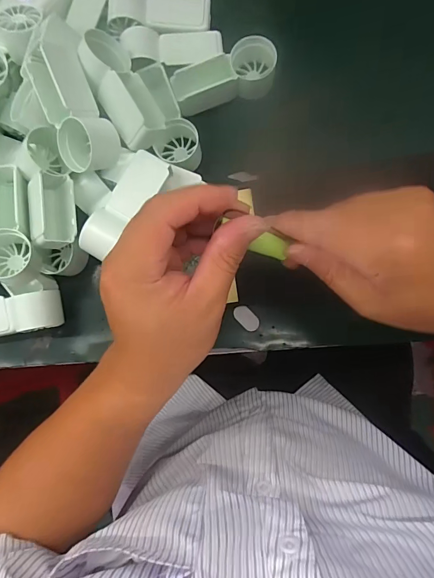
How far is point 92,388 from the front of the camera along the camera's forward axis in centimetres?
25.0

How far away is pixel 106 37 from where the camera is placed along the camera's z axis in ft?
0.990

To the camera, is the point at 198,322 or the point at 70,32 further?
the point at 70,32

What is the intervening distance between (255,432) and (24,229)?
253 millimetres

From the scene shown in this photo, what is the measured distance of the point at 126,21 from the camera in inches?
13.11

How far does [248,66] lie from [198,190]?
0.232m

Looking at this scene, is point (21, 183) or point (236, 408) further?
point (236, 408)

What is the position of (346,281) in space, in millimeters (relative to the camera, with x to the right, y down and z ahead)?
(75, -4, 213)

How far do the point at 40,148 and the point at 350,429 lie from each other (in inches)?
14.81

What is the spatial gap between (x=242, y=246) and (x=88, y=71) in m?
0.213

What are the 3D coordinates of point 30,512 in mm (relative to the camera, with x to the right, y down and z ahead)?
(-130, 156, 258)

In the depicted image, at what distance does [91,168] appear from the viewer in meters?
0.310

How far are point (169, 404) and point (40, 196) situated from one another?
0.295 metres

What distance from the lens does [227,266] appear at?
204mm

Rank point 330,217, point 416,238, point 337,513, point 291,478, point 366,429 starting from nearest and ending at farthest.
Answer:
point 416,238 < point 330,217 < point 337,513 < point 291,478 < point 366,429

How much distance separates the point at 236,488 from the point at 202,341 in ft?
0.472

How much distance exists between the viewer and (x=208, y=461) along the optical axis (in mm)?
308

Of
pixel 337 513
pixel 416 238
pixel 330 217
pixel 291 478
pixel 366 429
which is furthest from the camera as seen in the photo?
pixel 366 429

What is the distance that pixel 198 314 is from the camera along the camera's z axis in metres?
0.205

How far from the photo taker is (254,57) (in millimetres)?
348

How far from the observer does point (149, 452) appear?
0.459 meters

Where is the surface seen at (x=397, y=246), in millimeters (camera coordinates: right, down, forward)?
(89, -21, 182)
